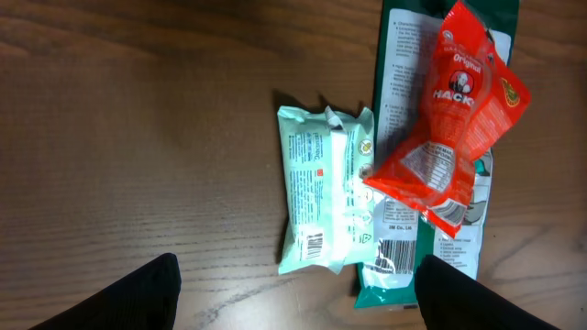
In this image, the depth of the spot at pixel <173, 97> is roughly twenty-one centimetres.
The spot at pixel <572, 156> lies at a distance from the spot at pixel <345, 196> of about thirty centimetres.
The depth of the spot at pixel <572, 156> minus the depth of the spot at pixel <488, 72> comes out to twelve centimetres.
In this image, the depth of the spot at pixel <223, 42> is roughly twenty-two centimetres.
